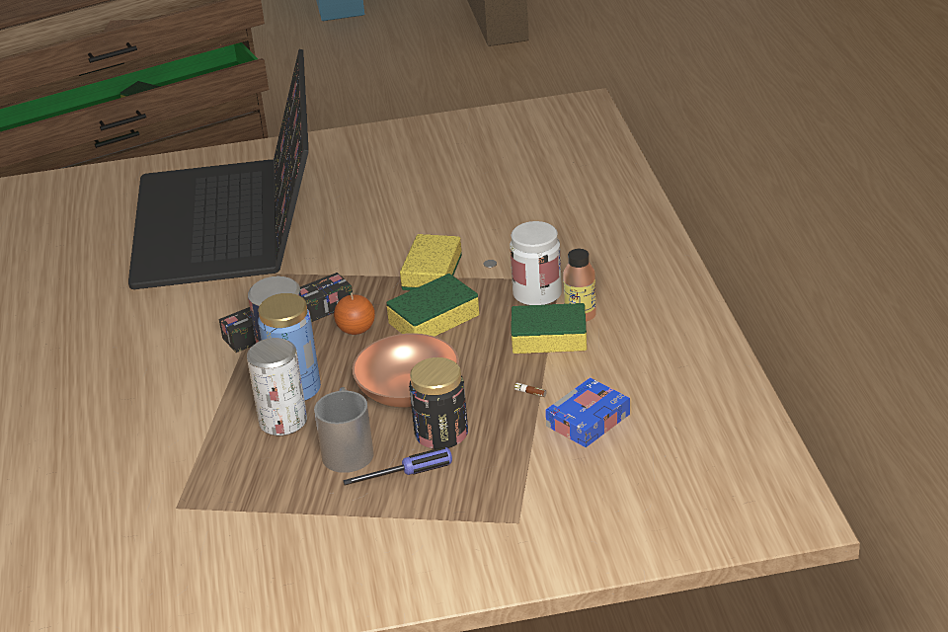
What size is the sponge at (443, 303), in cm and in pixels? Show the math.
True span: about 12.6 cm
Edges: (394, 326), (472, 290)
Apparent span = sqrt((472 - 394)^2 + (326 - 290)^2) = 86 px
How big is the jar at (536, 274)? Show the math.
True span: about 12.2 cm
Edges: (533, 221), (538, 304)
Apparent span = sqrt((538 - 533)^2 + (304 - 221)^2) = 83 px
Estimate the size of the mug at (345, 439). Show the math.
True span: about 10.6 cm
Edges: (338, 391), (350, 471)
Apparent span = sqrt((350 - 338)^2 + (471 - 391)^2) = 81 px
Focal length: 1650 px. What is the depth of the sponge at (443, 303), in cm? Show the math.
Distance from the camera = focal length * true span / apparent span = 1650 * 12.6 / 86 = 241.7 cm
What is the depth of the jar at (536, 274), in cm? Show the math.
Distance from the camera = focal length * true span / apparent span = 1650 * 12.2 / 83 = 242.5 cm
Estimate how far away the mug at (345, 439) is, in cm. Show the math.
Distance from the camera = focal length * true span / apparent span = 1650 * 10.6 / 81 = 215.9 cm
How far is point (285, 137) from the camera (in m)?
2.687
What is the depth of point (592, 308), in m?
2.386
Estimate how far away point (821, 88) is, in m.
4.185
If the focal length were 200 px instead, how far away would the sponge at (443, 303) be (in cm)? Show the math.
Distance from the camera = focal length * true span / apparent span = 200 * 12.6 / 86 = 29.3 cm
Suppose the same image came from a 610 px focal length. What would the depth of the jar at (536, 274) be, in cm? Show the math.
Distance from the camera = focal length * true span / apparent span = 610 * 12.2 / 83 = 89.7 cm
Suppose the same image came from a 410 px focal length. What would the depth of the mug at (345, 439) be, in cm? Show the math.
Distance from the camera = focal length * true span / apparent span = 410 * 10.6 / 81 = 53.7 cm
